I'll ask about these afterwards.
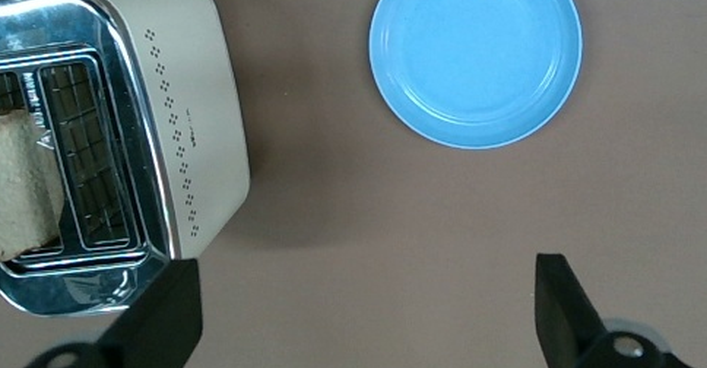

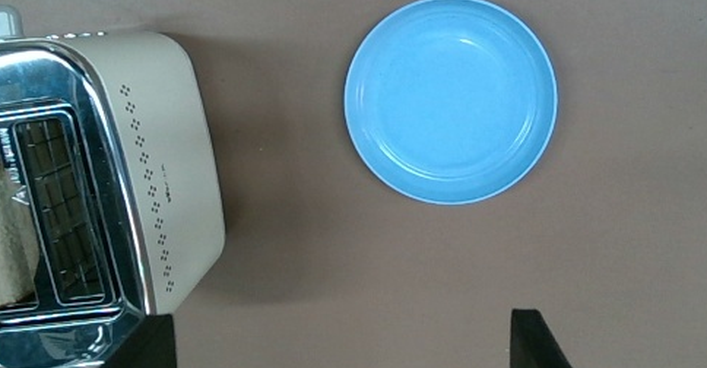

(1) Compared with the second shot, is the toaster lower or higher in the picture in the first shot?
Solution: higher
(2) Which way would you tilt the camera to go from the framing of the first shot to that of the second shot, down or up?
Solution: up
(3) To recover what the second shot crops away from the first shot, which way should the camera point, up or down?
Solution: down
